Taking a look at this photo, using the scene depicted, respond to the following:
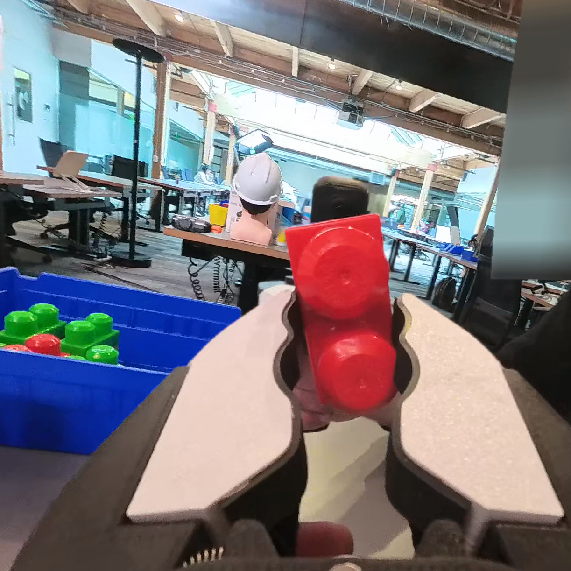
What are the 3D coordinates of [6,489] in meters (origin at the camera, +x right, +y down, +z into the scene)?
(-0.212, 0.163, 0.318)

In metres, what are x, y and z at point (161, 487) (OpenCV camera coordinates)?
(-0.021, 0.036, 0.066)

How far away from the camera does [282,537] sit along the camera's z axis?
0.248 meters

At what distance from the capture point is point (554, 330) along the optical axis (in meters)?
0.369

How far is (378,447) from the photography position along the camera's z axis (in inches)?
16.49

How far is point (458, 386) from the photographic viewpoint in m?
0.079

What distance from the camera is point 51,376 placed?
333 mm

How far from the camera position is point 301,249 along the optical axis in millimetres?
123

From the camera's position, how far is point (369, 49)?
393.7 centimetres

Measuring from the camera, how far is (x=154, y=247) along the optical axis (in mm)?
5307

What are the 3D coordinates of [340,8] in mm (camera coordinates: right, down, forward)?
(583, -2570, 3848)

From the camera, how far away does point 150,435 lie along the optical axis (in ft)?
0.254
